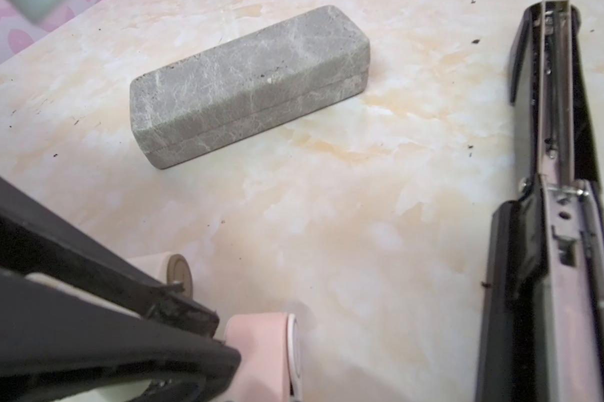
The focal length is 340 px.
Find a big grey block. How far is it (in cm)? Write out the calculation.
Pixel: (292, 68)
Opposite edges: (132, 129), (368, 39)
Span in pixels = √((368 − 132)² + (129 − 39)²) = 253 px
Physical span ≈ 15.6 cm
Depth = focal length × physical span ÷ span in pixels = 340 × 15.6 ÷ 253 = 21.0 cm
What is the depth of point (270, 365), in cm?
11.1
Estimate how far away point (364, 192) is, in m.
0.186
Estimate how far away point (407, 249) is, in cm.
16.1
